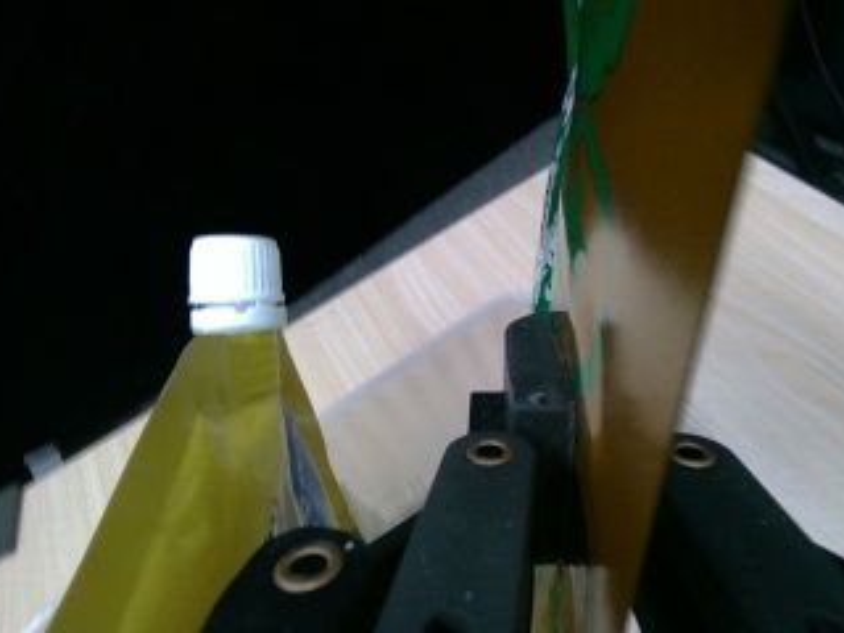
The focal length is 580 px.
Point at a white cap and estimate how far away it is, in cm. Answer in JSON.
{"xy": [236, 296], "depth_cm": 12.7}
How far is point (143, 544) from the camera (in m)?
0.088
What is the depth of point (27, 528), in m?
0.327
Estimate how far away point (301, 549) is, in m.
0.061
